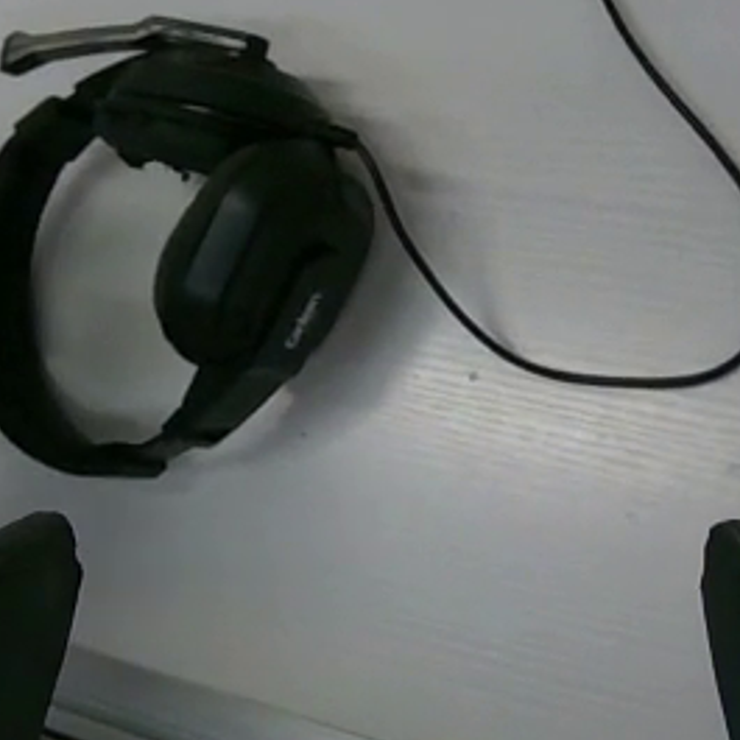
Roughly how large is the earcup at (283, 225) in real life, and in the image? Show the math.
Physical size ~ 8.7 cm
Endpoints: (203, 364), (328, 149)
Size in pixels = sqrt((328 - 203)**2 + (364 - 149)**2) = 249 px
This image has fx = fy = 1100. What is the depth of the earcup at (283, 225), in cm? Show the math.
Depth = focal length * physical size / size in pixels = 1100 * 8.7 / 249 = 38.4 cm
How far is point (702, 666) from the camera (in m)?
0.353
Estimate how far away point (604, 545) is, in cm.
37.2
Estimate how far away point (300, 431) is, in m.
0.428
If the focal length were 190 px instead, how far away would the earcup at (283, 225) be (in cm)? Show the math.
Depth = focal length * physical size / size in pixels = 190 * 8.7 / 249 = 6.6 cm
